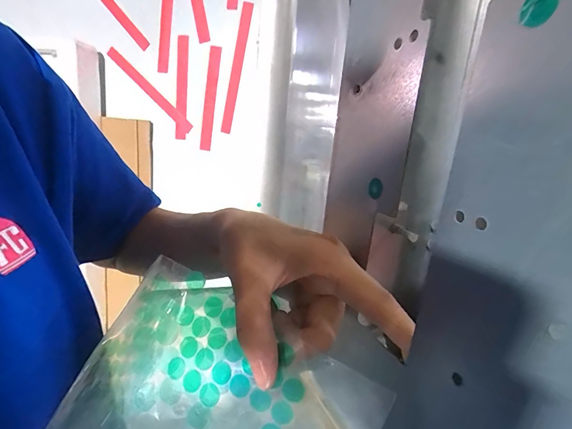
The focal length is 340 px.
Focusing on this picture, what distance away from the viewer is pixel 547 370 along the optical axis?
0.111 metres

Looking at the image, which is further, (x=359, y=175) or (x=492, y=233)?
(x=359, y=175)

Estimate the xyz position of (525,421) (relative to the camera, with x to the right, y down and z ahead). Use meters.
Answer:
(0.083, 0.072, 0.118)

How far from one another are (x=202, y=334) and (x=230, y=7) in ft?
2.705

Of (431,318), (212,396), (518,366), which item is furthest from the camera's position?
(212,396)

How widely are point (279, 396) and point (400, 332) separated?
71 mm

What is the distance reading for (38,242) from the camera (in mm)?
195

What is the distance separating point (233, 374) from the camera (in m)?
0.184

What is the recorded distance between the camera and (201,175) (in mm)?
911

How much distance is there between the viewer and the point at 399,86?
16.7 cm

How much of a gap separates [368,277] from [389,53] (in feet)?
0.384

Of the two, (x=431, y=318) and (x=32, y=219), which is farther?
(x=32, y=219)

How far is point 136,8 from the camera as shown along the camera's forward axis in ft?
2.836

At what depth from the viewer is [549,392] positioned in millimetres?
111

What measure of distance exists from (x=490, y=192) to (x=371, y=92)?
0.088 m

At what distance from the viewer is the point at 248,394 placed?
179 mm

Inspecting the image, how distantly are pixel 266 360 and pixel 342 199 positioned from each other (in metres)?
0.105

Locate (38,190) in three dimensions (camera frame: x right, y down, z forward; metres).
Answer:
(-0.145, -0.014, 0.197)

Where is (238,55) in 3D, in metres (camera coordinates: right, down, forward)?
(-0.116, -0.387, 0.822)

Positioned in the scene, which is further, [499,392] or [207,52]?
[207,52]

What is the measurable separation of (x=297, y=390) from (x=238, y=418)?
35 mm

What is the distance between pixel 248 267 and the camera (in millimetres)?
190

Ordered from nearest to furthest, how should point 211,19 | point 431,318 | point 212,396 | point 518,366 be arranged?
point 518,366, point 431,318, point 212,396, point 211,19
